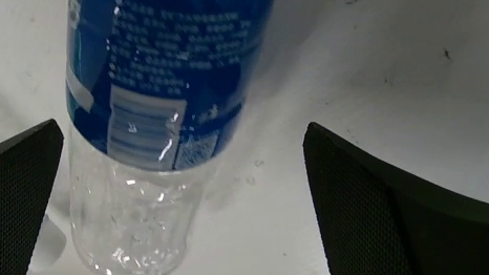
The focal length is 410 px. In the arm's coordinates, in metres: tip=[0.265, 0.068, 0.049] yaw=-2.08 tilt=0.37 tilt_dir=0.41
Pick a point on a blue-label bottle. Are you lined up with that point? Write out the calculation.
Blue-label bottle: at (168, 59)
Spot straight below the gripper: (182, 131)
Offset right in the picture ~ 0.004 m
Offset up in the picture ~ 0.044 m
Picture right, in the arm's axes = (cos(yaw), sin(yaw)) = (cos(-2.08), sin(-2.08)) = (-0.487, -0.873)
Picture up, in the arm's axes = (-sin(yaw), cos(yaw)) = (0.873, -0.487)
Move = offset right * picture right + offset up * picture up = 0.004 * (-0.487, -0.873) + 0.044 * (0.873, -0.487) = (0.036, -0.025) m
Goal = tip + move = (0.265, 0.068) + (0.036, -0.025) = (0.301, 0.043) m
Length of the move = sqrt(0.036**2 + (-0.025)**2) = 0.044 m
Lined up (within 0.02 m)? 0.044 >= 0.02, so no
